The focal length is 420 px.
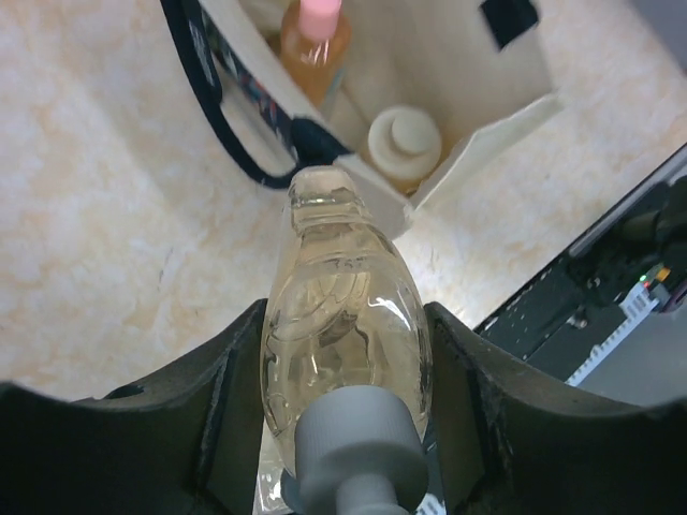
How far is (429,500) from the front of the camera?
465 millimetres

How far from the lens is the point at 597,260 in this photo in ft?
1.73

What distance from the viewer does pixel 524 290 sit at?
1.713 ft

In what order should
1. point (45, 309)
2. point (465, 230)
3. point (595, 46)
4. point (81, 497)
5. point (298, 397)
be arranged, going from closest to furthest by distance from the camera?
point (81, 497), point (298, 397), point (45, 309), point (465, 230), point (595, 46)

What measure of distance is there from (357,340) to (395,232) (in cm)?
14.5

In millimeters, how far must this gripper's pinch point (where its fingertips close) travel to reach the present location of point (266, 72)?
188

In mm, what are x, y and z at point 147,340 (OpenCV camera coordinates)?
(-215, 88, 444)

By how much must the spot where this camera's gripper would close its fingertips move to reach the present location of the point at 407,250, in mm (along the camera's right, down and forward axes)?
(69, -28, 354)

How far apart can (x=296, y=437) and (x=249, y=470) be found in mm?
19

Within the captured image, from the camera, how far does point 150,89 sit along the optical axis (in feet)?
1.56

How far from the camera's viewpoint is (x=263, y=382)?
4.78 inches

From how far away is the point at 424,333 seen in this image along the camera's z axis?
125 millimetres

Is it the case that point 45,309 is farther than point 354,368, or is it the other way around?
point 45,309

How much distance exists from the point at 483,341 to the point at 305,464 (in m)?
0.05

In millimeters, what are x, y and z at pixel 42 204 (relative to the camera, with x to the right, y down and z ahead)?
(-328, -57, 443)

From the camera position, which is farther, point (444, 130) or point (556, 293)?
point (556, 293)

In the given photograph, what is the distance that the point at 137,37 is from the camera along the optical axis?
48.1 centimetres

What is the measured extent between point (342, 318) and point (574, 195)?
53.1 cm

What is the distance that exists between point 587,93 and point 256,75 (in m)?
0.51

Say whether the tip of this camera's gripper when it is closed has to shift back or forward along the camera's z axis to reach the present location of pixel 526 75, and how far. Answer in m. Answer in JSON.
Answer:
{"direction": "forward", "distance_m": 0.143}

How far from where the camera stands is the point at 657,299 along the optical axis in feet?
1.79

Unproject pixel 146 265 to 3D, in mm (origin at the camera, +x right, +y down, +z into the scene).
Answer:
(-220, 8, 453)

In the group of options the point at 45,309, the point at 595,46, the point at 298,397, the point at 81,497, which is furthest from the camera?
the point at 595,46

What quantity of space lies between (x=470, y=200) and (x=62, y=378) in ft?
1.63

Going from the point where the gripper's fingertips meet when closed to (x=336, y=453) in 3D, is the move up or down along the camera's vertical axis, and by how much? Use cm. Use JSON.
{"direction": "down", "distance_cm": 2.4}

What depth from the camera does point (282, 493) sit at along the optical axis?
11.19 inches

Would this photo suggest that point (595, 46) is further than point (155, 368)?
Yes
